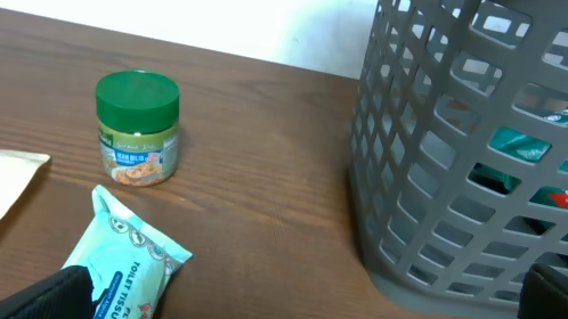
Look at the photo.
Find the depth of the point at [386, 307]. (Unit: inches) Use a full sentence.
The point at [386, 307] lies at roughly 11 inches from the camera.
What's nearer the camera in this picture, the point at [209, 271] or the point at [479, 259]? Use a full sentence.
Between the point at [209, 271] and the point at [479, 259], the one more in the foreground is the point at [479, 259].
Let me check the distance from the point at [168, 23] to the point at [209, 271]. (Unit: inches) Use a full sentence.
The Euclidean distance from the point at [168, 23] to the point at [209, 271] measures 17 inches.
